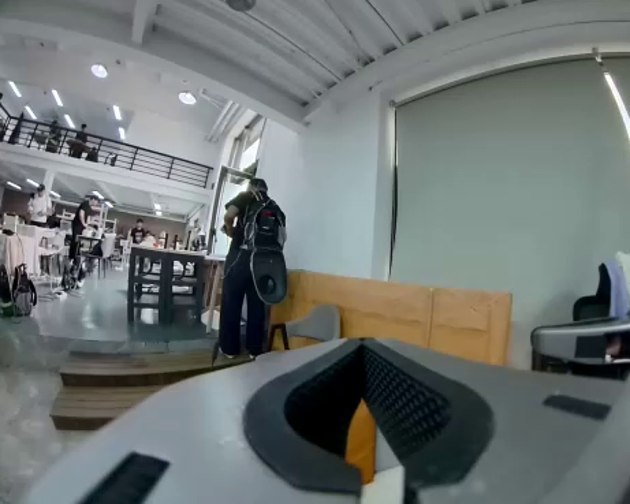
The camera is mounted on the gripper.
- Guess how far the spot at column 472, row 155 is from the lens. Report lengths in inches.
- 39.6 in.
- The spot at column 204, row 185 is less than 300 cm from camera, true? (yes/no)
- No.
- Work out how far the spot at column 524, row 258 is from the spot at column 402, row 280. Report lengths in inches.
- My estimate is 32.3 in.
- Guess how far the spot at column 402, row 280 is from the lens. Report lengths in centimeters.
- Approximately 141.0 cm.
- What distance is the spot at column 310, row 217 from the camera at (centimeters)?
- It's about 193.2 cm away.
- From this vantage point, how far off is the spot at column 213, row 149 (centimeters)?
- Maybe 647.2 cm.
